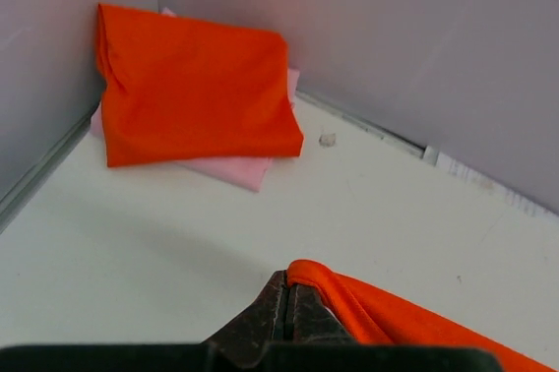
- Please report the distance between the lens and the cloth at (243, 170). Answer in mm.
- 477 millimetres.
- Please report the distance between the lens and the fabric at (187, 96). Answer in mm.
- 457 millimetres.
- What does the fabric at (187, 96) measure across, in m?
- 0.219 metres.
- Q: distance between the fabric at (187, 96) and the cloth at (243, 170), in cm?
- 10.8 centimetres.
